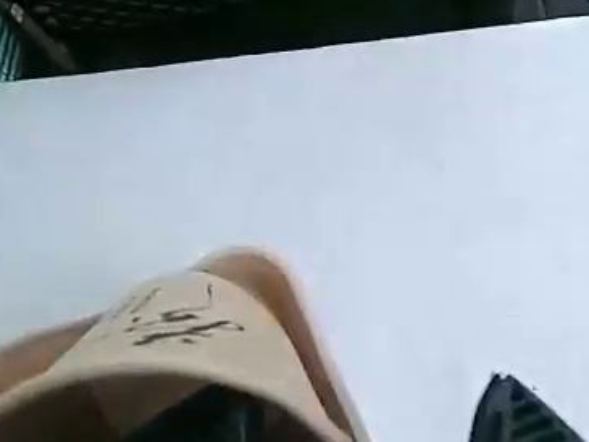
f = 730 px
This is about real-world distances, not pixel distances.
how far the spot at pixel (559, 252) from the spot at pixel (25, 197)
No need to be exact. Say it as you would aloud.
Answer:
Twenty-eight centimetres.
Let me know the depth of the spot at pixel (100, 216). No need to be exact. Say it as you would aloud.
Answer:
Thirty-nine centimetres.
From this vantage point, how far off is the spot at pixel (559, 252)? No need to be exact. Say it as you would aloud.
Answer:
Thirty-three centimetres.
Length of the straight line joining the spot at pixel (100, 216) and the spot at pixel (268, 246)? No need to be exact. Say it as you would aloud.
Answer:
Ten centimetres.
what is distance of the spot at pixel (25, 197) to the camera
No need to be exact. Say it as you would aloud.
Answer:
Forty centimetres.
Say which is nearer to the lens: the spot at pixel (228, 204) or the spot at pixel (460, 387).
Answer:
The spot at pixel (460, 387).
